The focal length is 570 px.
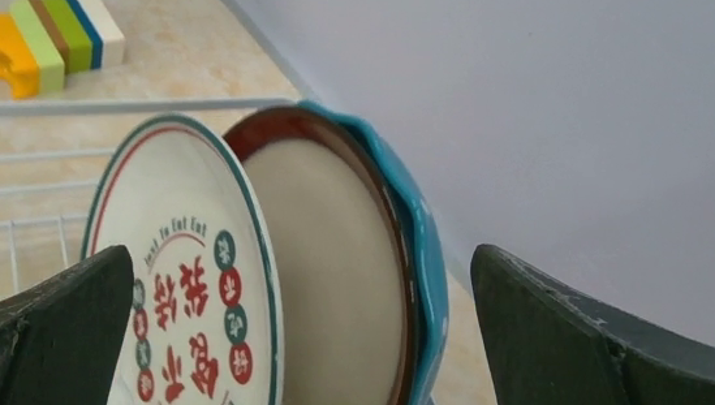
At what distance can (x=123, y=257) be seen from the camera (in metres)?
0.137

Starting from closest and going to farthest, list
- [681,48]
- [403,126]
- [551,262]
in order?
[681,48]
[551,262]
[403,126]

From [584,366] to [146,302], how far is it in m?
0.222

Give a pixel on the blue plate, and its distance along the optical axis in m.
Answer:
(423, 257), 0.237 m

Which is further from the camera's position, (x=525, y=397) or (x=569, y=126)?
(x=569, y=126)

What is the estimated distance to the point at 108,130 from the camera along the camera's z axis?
0.437 metres

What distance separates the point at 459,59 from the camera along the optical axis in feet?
1.532

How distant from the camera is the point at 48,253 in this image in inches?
14.38

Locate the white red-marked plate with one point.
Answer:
(182, 322)

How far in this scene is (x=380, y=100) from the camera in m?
0.534

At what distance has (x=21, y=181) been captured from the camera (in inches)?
15.11

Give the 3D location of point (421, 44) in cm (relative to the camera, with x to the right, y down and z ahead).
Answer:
(5.4, -13.6, 48.5)

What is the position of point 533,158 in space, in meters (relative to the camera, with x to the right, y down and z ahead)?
(0.138, -0.035, 0.454)

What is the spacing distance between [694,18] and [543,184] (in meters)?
0.154

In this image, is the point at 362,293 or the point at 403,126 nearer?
the point at 362,293

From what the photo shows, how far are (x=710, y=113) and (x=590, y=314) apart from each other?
0.331 m

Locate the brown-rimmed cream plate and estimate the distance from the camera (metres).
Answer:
(337, 283), 0.271 metres

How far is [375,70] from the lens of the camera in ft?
1.727

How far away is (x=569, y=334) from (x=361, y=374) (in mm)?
169

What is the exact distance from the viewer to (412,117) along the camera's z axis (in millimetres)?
516
